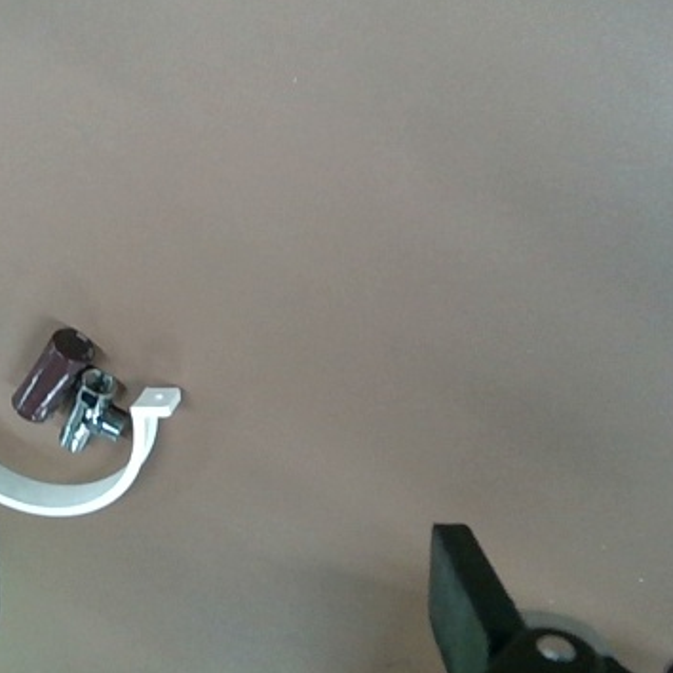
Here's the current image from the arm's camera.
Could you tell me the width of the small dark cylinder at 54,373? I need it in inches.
1.2 in
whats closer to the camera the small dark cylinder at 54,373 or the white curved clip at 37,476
the small dark cylinder
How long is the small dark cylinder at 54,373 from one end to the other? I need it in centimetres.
6.6 cm
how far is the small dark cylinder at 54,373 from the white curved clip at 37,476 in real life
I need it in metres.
0.112 m
